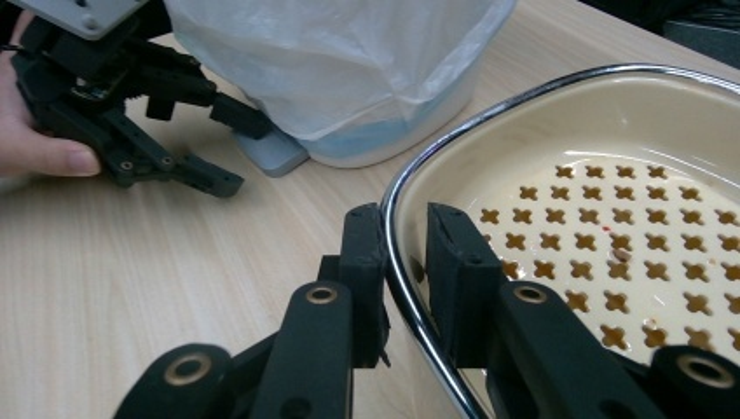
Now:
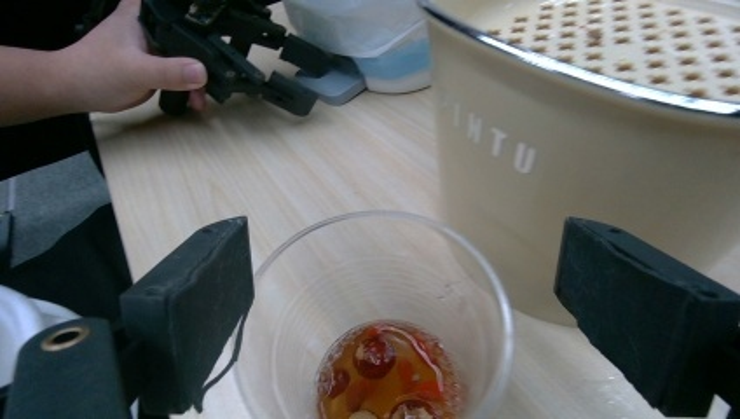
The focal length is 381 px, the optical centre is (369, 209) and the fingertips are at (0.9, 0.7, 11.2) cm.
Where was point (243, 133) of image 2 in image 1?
[162, 205]
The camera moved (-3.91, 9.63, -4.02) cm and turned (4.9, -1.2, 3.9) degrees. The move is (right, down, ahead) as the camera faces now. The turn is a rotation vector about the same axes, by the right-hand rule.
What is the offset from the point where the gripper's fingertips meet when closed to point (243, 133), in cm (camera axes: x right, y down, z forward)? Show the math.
Same point in image 1: (162, 205)
Lens distortion: small
Corrected for the turn = (162, 205) rotated by (-4.9, 1.2, -3.9) degrees = (173, 251)
Parallax in y = 251 - 133 = 118 px
Pixels from centre = 251 - 209 = 42 px
Depth = (focal length · move down - pixels from centre · move ahead) / parallax = (381 · 9.63 - 42 · (-4.02)) / 118 = (3669.03 - (-168.84)) / 118 = 3837.87 / 118 = 32.5 cm
Right of the camera = (x - centre x) · depth / focal length = (243 - 369) · 32.5 / 381 = -10.7 cm
Down from the camera = (y - centre y) · depth / focal length = (133 - 209) · 32.5 / 381 = -6.5 cm
Offset = (right, down, depth) - fingertips = (-10.7, -6.5, 32.5) - (0.9, 0.7, 11.2) = (-11.6, -7.2, 21.3) cm
Between the fingers? no
